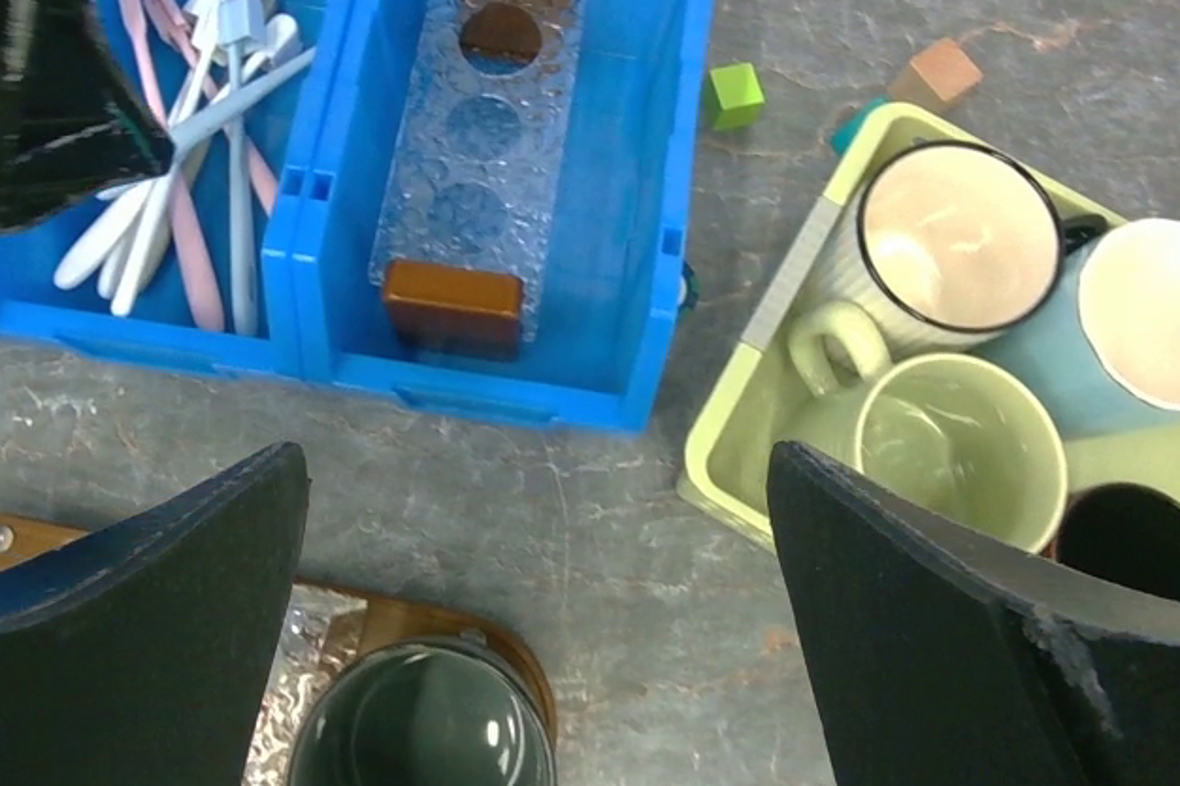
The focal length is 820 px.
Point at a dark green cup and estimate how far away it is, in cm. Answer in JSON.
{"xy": [423, 737], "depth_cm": 33.9}
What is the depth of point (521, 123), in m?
0.377
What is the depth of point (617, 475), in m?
0.409
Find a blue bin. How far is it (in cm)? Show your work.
Pixel: (485, 385)
Opposite edges: (323, 132), (688, 175)
Size in pixels = √((688 − 323)² + (175 − 132)²) = 368 px
Real size ≈ 14.7 cm
Distance = focal length × real size ÷ size in pixels = 820 × 14.7 ÷ 368 = 32.8 cm
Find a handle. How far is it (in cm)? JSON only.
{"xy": [839, 323], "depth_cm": 35.4}
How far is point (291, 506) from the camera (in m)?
0.140
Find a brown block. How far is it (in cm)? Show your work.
Pixel: (451, 306)
Opposite edges: (382, 298), (518, 319)
Size in pixels = √((518 − 382)² + (319 − 298)²) = 138 px
Real size ≈ 5.8 cm
Distance = focal length × real size ÷ size in pixels = 820 × 5.8 ÷ 138 = 34.5 cm
